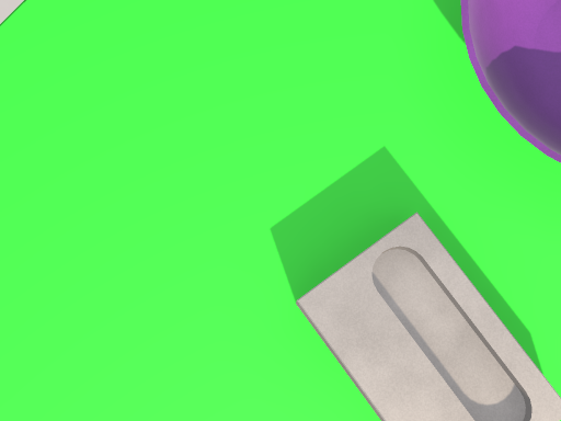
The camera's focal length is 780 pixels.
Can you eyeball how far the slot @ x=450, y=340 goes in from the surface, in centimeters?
0.8

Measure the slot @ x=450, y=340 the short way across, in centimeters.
2.4

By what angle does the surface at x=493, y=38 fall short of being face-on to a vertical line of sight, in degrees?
45

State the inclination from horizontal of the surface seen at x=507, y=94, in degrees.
49

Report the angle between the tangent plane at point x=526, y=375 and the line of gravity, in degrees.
90

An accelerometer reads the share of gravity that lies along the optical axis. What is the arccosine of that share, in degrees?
11

